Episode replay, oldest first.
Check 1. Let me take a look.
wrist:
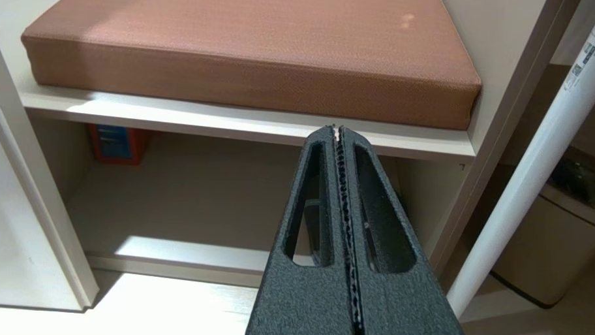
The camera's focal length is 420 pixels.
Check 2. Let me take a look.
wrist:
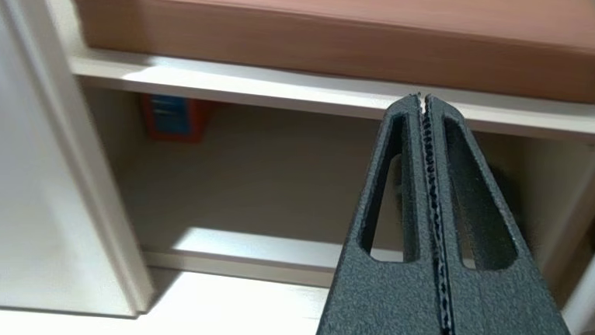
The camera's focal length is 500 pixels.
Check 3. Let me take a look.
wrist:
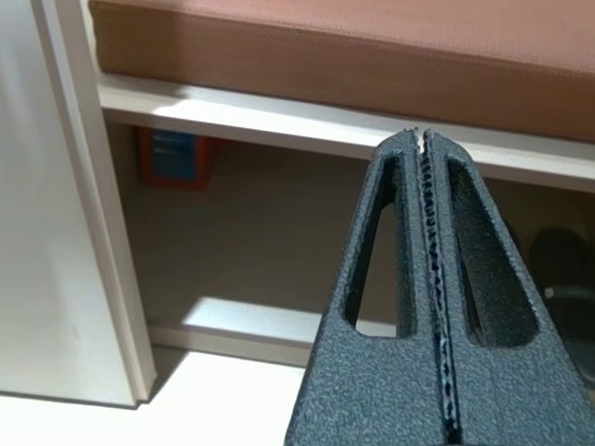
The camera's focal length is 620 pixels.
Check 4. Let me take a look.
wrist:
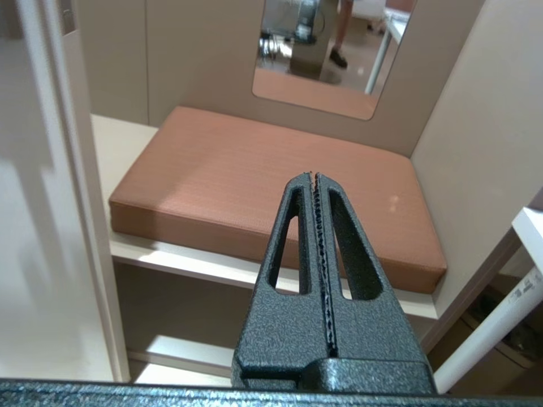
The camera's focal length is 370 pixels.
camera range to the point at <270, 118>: 1.038m
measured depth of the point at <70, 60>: 0.417m
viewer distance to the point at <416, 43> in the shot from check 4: 0.872m
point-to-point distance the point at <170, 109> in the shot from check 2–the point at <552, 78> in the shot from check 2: 0.721m
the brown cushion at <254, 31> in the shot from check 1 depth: 0.654m
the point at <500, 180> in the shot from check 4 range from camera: 0.622m
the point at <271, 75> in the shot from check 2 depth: 0.660m
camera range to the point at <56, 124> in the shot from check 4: 0.434m
